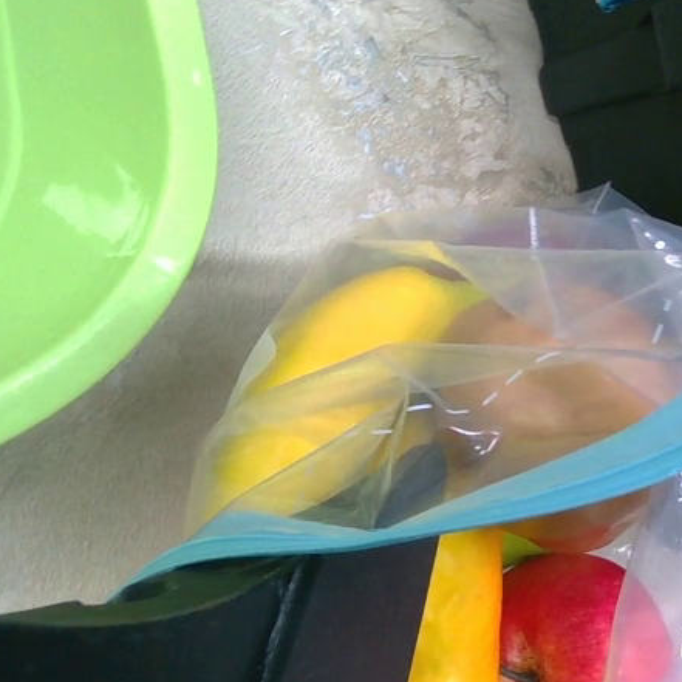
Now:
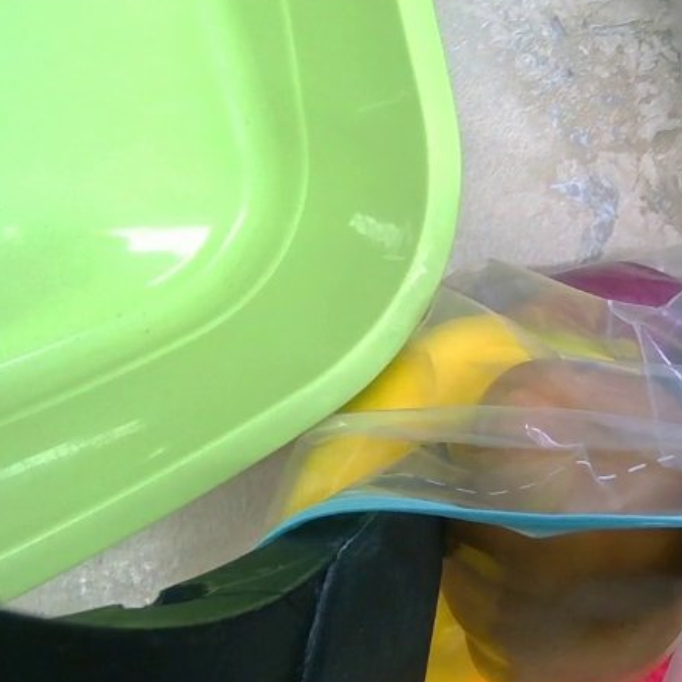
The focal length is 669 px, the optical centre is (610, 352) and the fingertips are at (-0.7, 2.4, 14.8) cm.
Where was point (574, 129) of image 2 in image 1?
[389, 157]
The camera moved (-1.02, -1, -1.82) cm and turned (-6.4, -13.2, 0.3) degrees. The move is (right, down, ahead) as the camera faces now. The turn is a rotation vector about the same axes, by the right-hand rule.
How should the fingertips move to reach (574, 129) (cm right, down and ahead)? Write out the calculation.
Same point in image 1: (389, 157)
Lens distortion: small
Without the rotation = (389, 157) rotated by (6.4, 13.2, -0.3) degrees = (544, 85)
Parallax in y = 85 - 129 = -44 px
Pixels from centre = 85 - 352 = -267 px
Depth = (focal length * move down - pixels from centre * move ahead) / parallax = (669 * (-1) - (-267) * (-1.82)) / (-44) = (-669 - 485.94) / (-44) = -1154.94 / (-44) = 26.2 cm
Right of the camera = (x - centre x) * depth / focal length = (574 - 610) * 26.2 / 669 = -1.4 cm
Down from the camera = (y - centre y) * depth / focal length = (129 - 352) * 26.2 / 669 = -8.7 cm
Offset = (right, down, depth) - fingertips = (-1.4, -8.7, 26.2) - (-0.7, 2.4, 14.8) = (-0.7, -11.1, 11.4) cm
Between the fingers? no
